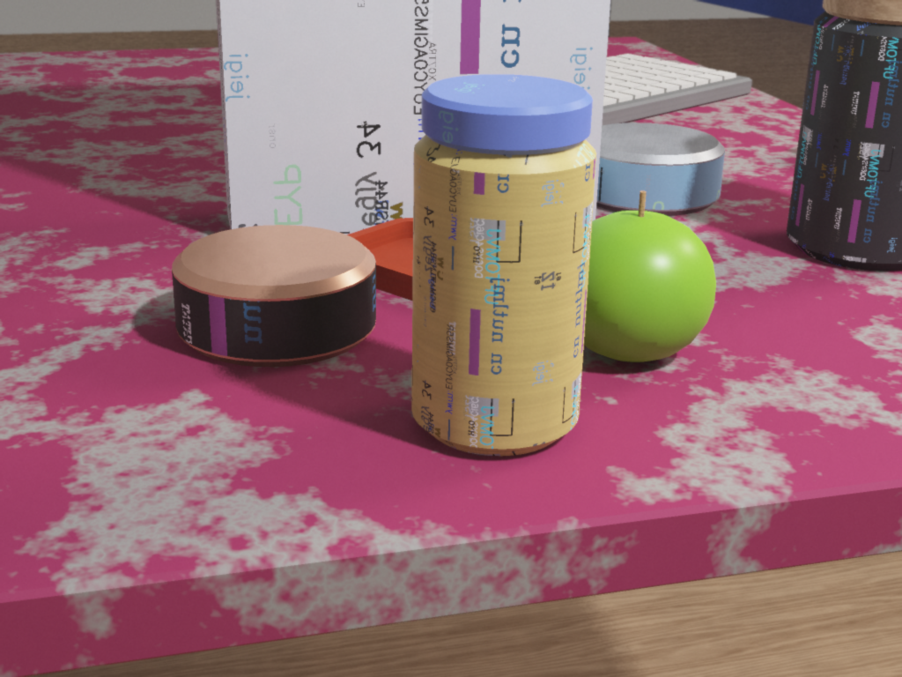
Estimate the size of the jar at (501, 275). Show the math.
True size ≈ 13.1 cm
Opposite edges: (497, 455), (507, 74)
Size in the image = √((507 - 497)² + (455 - 74)²) = 381 px
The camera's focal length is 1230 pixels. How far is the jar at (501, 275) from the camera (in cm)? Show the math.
Depth = focal length × true size / size in the image = 1230 × 13.1 / 381 = 42.3 cm
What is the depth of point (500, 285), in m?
0.401
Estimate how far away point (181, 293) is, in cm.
50.0
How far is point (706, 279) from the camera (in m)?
0.485
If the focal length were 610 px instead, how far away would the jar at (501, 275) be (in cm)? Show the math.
Depth = focal length × true size / size in the image = 610 × 13.1 / 381 = 21.0 cm
